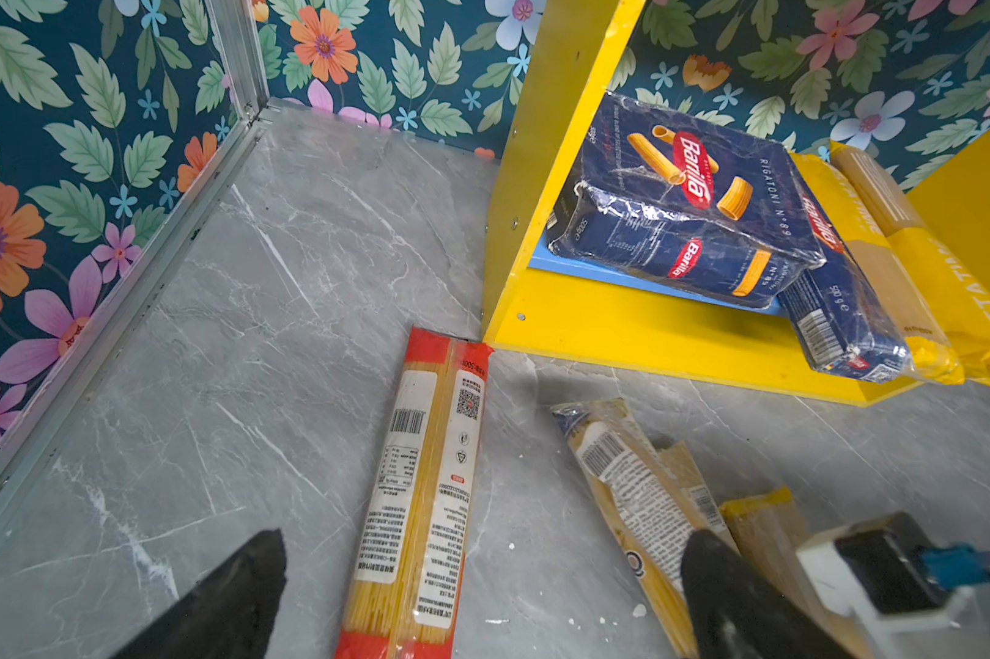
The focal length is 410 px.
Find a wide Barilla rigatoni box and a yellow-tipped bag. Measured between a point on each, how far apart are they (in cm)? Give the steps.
Wide Barilla rigatoni box: at (680, 207), depth: about 30.2 cm
Yellow-tipped bag: at (937, 366), depth: about 33.5 cm
Offset across the image: about 25.3 cm
Depth offset = 33.5 - 30.2 = 3.3 cm
Straight-line distance = sqrt(offset across the image^2 + depth offset^2) = sqrt(25.3^2 + 3.3^2) = 25.5 cm
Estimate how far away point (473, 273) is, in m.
0.499
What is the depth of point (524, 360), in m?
0.451
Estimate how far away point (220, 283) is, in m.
0.419
